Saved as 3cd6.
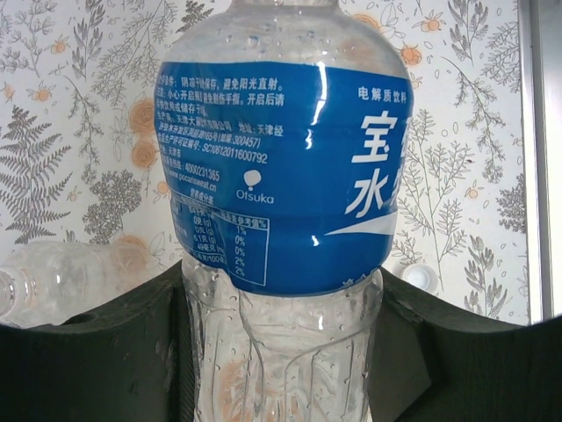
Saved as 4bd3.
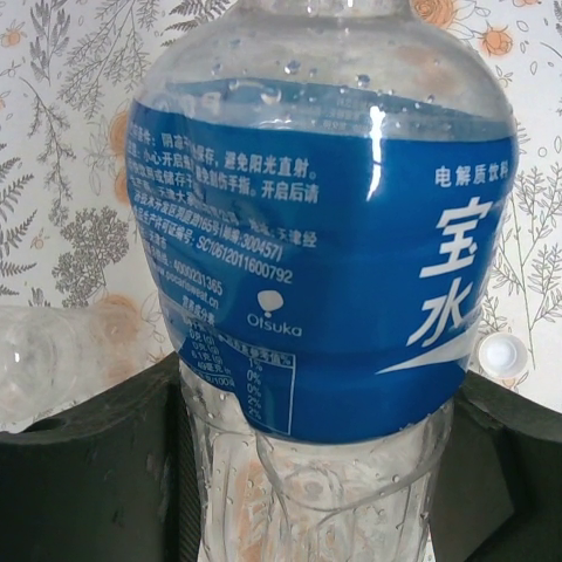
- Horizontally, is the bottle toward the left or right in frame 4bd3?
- left
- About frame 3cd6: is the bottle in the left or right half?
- left
